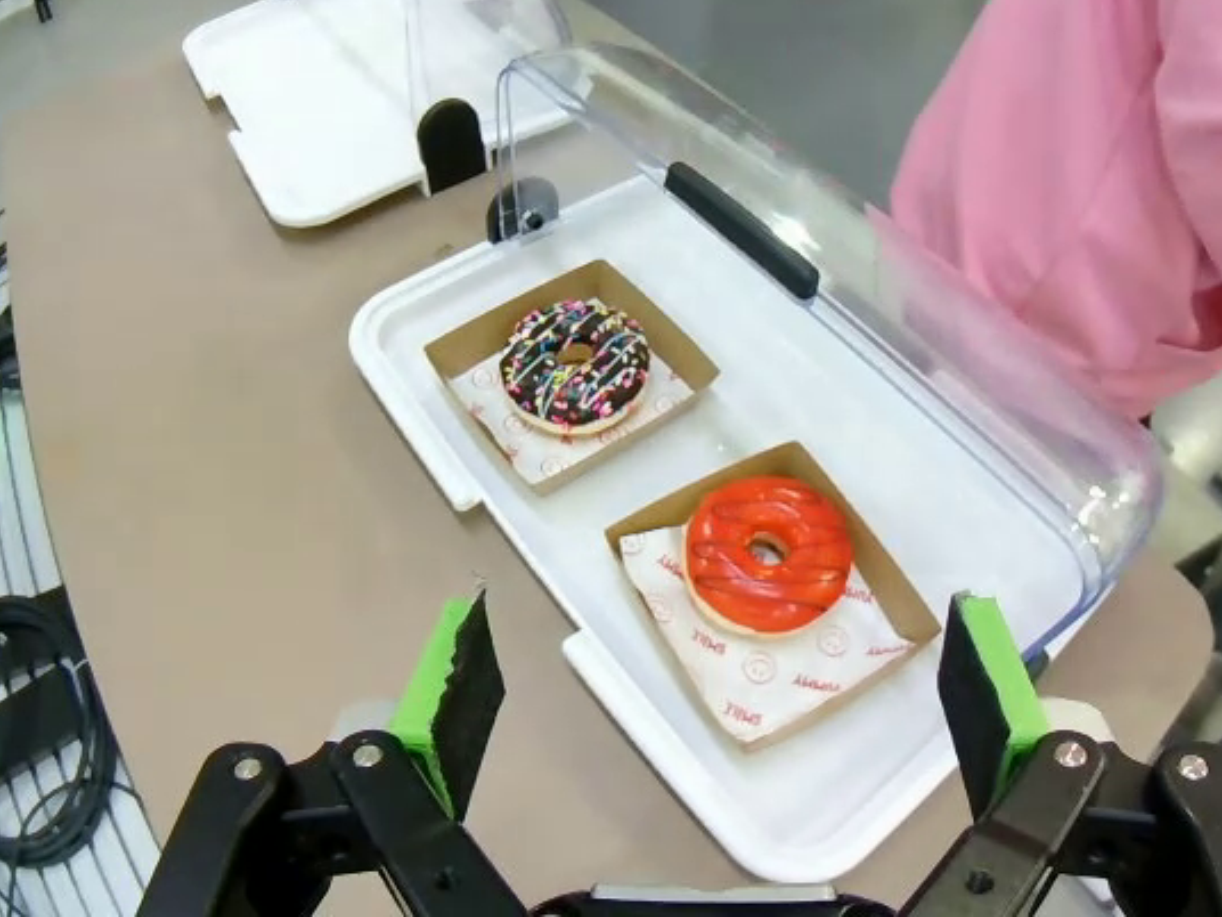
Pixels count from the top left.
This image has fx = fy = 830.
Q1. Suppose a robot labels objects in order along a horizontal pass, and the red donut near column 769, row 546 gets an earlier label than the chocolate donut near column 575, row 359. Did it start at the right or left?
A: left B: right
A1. B

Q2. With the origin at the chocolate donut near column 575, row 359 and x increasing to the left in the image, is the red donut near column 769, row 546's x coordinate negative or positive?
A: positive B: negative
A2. B

